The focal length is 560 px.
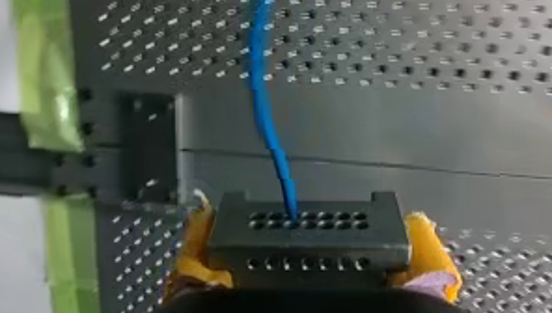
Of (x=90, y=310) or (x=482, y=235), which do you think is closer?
(x=482, y=235)

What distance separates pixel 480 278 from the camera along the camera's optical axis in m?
0.479

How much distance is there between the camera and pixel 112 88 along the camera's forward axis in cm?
48.8

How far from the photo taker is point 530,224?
456 mm

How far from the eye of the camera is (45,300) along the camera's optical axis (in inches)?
22.53

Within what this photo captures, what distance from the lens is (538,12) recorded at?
41.0 centimetres

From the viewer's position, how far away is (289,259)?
0.423ft

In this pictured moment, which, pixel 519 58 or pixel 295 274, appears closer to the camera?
pixel 295 274

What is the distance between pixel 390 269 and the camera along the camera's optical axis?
0.420ft

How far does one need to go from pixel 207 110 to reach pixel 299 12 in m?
0.114

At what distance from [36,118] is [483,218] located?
0.396 meters

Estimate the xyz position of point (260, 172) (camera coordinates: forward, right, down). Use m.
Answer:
(0.488, -0.014, 0.014)

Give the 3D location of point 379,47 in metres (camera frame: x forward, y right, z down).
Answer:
(0.437, 0.081, -0.086)

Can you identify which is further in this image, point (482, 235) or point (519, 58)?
point (482, 235)

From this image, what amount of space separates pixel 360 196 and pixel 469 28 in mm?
161

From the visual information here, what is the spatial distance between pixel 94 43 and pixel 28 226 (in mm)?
194

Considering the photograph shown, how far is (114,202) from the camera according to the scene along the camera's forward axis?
1.713ft
